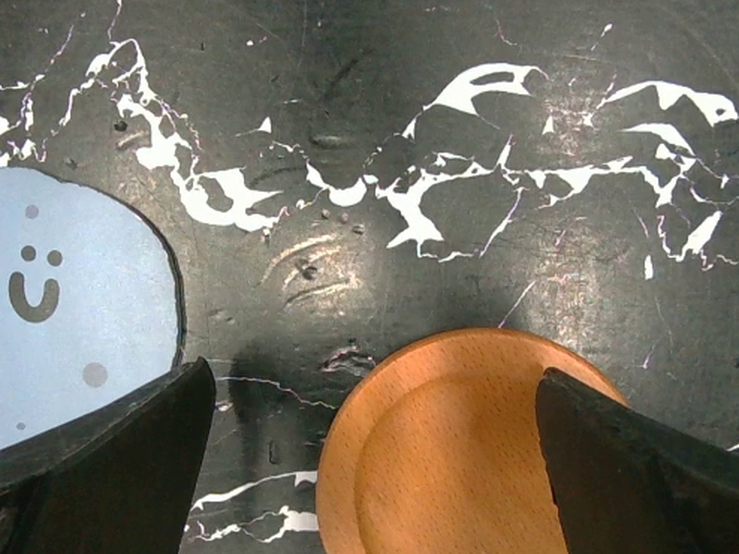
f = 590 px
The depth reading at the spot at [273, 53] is 0.160 meters.
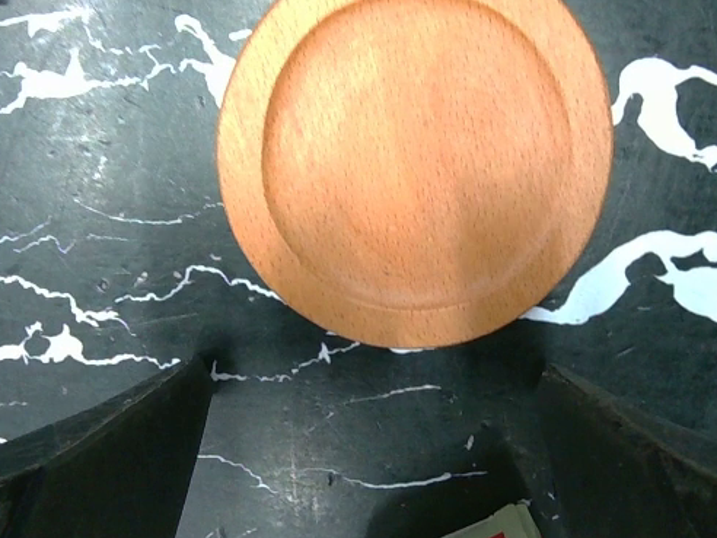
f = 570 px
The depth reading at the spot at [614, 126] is 0.134 meters.
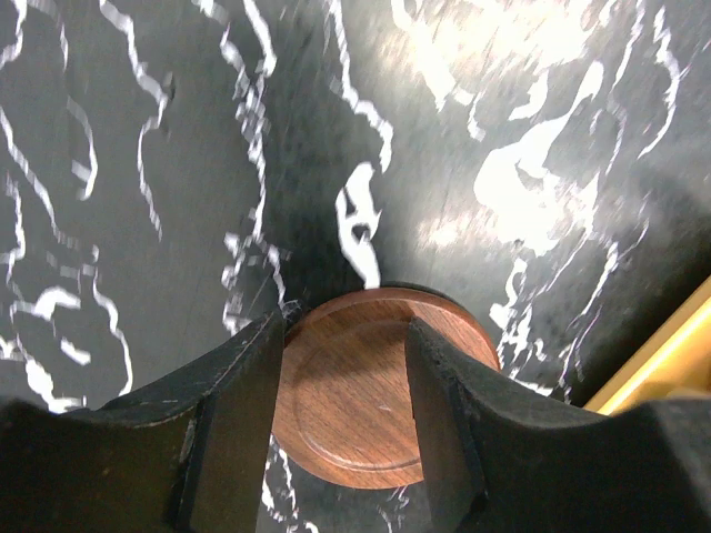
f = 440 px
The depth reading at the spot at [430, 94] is 0.128 meters.
